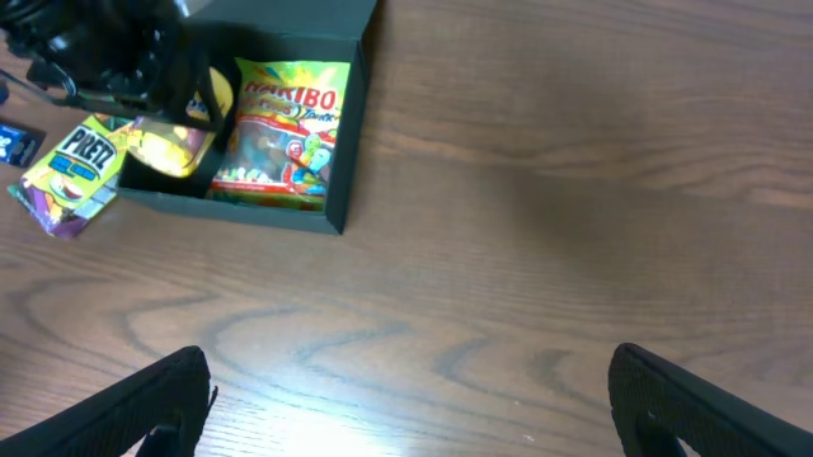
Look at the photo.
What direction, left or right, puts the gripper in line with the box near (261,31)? Left, that's it.
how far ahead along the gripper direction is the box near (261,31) Close to 37.3 cm.
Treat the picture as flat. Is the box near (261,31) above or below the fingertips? In the picture, the box near (261,31) is above the fingertips.
